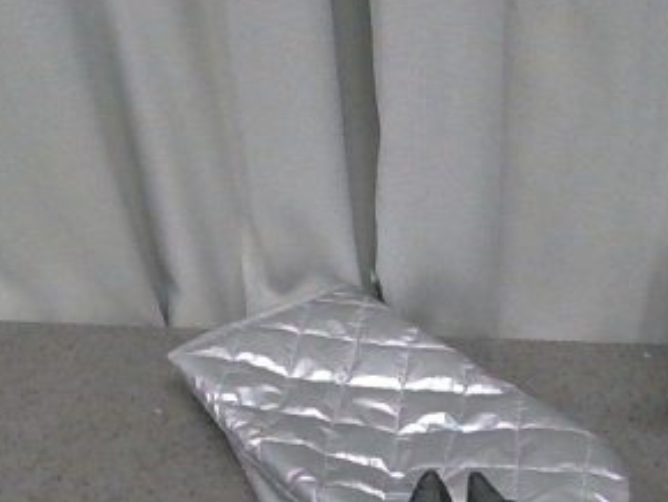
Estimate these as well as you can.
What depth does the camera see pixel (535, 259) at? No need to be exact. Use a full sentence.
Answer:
The distance between the lens and pixel (535, 259) is 65 cm.
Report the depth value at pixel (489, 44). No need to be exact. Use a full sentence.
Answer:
The image puts pixel (489, 44) at a depth of 56 cm.
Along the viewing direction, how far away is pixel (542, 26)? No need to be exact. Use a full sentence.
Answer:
Pixel (542, 26) is at a depth of 57 cm.
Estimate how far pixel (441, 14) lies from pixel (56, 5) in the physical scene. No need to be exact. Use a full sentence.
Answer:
Going straight from pixel (56, 5) to pixel (441, 14) covers 23 cm.
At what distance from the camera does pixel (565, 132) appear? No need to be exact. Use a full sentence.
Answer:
The distance from the camera to pixel (565, 132) is 60 cm.
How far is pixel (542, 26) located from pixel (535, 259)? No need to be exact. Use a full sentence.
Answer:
The 3D distance between pixel (542, 26) and pixel (535, 259) comes to 16 cm.
